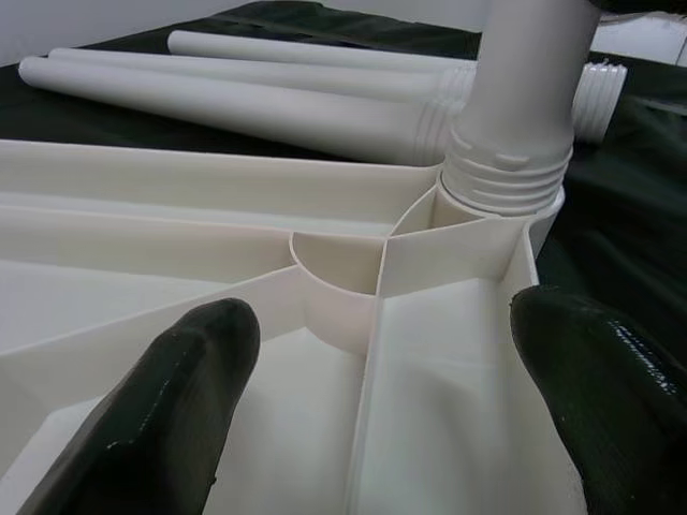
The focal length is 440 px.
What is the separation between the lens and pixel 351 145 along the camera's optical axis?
24.6cm

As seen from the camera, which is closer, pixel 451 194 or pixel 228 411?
pixel 228 411

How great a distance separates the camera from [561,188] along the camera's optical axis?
0.182m

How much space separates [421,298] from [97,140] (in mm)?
248

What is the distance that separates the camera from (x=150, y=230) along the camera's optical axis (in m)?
0.180

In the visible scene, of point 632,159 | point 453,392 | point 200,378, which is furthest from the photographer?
point 632,159

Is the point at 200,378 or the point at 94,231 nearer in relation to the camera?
the point at 200,378

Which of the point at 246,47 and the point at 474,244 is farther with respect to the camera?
the point at 246,47

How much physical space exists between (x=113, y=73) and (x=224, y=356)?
313mm

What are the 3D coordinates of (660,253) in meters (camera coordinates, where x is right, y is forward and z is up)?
(0.145, 0.201, 0.002)

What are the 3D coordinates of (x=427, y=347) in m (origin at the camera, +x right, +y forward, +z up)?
(0.030, 0.161, -0.033)

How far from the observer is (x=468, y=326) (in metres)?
0.168

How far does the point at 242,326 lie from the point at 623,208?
0.219 meters

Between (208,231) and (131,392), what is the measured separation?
0.391 feet

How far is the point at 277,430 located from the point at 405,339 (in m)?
0.056

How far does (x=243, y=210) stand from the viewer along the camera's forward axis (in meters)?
0.220

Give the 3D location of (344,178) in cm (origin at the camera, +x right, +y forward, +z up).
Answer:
(-0.2, 20.0, 3.6)

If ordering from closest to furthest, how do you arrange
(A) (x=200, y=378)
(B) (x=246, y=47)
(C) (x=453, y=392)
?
(A) (x=200, y=378), (C) (x=453, y=392), (B) (x=246, y=47)

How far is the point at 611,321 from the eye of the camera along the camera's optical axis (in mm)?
75

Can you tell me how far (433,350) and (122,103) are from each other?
0.286 meters

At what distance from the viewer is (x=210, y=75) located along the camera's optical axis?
311 mm

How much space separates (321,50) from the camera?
35.2 cm

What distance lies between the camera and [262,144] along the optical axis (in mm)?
282
